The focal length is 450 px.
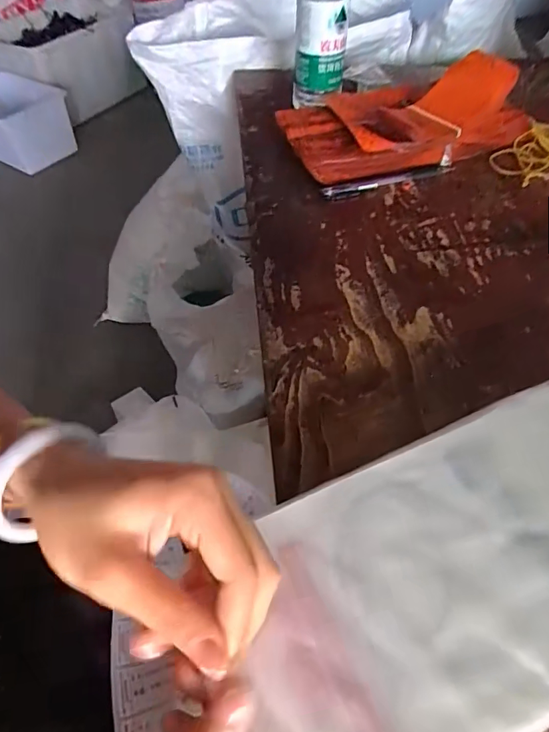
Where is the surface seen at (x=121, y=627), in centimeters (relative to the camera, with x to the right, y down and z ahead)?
(-12.4, 21.2, 36.5)

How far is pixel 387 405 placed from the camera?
1.050 feet

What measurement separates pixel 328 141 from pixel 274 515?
0.425 meters

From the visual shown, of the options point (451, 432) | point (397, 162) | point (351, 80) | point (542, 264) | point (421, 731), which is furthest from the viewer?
point (351, 80)

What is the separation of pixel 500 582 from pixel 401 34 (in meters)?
0.842

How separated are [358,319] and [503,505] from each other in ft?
0.574

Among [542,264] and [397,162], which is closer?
[542,264]

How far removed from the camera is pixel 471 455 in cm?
27.3

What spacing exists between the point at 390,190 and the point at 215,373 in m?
0.572

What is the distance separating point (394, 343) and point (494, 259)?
0.149m

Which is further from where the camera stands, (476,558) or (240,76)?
(240,76)

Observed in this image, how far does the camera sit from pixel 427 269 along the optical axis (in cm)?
40.9

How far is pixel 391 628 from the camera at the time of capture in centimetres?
21.6

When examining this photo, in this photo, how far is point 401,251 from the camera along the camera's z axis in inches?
16.65

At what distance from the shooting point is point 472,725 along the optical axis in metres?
0.194

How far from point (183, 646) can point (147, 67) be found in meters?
0.781

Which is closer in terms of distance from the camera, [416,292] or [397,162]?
[416,292]

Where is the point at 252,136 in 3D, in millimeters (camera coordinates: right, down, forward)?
(-27, -286, 561)

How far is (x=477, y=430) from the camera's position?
0.282 metres

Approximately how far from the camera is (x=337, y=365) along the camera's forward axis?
34.3 centimetres

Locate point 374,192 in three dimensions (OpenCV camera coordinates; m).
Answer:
(0.107, -0.186, 0.482)

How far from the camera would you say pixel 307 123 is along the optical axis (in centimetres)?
52.4

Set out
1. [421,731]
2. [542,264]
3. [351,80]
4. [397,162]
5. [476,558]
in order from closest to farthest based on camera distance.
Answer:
1. [421,731]
2. [476,558]
3. [542,264]
4. [397,162]
5. [351,80]
